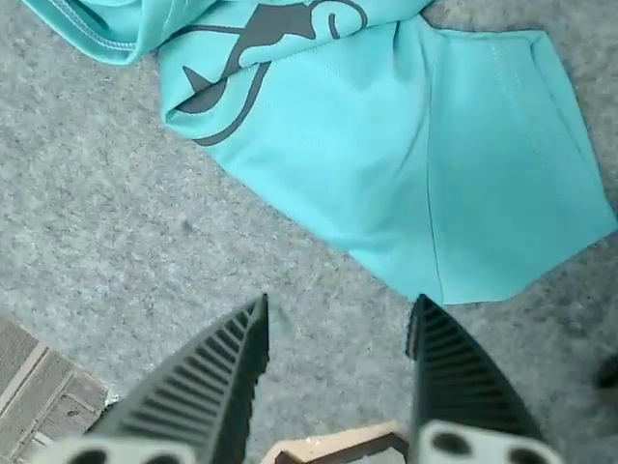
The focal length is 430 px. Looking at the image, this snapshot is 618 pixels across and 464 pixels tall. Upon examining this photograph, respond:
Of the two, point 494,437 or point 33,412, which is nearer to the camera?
point 494,437

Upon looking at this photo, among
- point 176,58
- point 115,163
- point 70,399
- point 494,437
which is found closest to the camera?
point 494,437

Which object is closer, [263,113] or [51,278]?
[263,113]

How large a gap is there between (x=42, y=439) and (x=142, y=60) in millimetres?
1322

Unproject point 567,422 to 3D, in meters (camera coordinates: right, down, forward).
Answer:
(0.151, 0.110, 0.254)

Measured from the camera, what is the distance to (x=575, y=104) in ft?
0.68

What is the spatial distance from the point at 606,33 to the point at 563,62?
2.3 cm

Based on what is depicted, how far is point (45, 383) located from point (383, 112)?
1.26 metres

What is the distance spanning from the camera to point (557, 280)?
23.2 centimetres

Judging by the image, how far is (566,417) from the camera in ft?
0.83

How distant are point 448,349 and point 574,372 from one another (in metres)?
0.19

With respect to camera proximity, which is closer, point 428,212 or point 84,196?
point 428,212

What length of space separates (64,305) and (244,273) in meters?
0.10

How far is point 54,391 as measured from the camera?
1.14m

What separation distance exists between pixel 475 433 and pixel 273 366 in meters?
0.18

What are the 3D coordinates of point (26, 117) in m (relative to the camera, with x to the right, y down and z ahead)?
(-0.141, -0.058, 0.219)

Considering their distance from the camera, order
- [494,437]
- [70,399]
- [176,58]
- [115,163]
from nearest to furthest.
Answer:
1. [494,437]
2. [176,58]
3. [115,163]
4. [70,399]

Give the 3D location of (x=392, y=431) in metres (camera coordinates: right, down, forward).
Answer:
(0.050, 0.117, 0.259)

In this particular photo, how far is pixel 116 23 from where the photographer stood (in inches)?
7.87

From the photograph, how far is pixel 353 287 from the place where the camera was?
9.32 inches

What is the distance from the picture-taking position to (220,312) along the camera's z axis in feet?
0.79

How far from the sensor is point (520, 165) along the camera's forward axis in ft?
0.70

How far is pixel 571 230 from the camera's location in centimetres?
21.8
